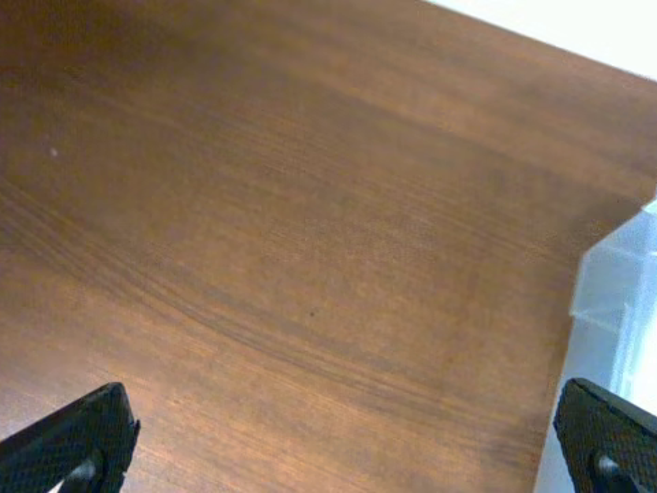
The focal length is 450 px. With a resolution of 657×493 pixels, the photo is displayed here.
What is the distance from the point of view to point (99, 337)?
1.301 feet

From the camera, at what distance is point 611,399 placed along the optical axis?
3.05 inches

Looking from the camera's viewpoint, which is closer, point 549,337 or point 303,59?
point 549,337

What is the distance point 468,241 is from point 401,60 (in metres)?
0.207

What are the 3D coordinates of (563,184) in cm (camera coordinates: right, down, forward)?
(23.1, -6.1, 42.5)

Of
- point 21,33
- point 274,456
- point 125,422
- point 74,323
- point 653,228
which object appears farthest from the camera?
point 21,33

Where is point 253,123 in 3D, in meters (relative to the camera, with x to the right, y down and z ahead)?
(-0.074, -0.123, 0.450)

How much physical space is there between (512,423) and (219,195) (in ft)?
1.093

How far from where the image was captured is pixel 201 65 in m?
0.471

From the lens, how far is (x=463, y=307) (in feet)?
1.296

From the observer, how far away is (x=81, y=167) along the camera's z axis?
0.441 meters

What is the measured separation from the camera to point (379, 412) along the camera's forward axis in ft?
1.224

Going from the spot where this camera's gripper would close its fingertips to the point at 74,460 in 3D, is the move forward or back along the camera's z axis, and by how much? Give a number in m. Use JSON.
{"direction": "back", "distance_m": 0.018}

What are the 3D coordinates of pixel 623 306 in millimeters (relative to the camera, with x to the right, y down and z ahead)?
(201, 41, 292)

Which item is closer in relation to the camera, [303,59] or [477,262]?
[477,262]

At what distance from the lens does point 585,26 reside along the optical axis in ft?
1.446

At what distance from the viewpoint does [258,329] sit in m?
0.395

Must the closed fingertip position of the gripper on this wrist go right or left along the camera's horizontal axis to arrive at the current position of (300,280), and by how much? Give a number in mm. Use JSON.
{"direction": "left", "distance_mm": 29}

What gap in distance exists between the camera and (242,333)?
1.294 feet

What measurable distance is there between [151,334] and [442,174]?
30.7 cm

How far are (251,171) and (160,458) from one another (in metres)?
0.262

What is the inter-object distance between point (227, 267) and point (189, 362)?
0.289ft

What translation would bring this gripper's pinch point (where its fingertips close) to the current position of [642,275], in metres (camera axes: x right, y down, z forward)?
(0.194, -0.015, 0.174)

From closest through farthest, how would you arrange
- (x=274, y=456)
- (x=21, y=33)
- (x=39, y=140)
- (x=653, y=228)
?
1. (x=653, y=228)
2. (x=274, y=456)
3. (x=39, y=140)
4. (x=21, y=33)

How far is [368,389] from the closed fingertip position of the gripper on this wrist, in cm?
29.9

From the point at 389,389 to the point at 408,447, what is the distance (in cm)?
4.8

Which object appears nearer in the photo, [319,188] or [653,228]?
[653,228]
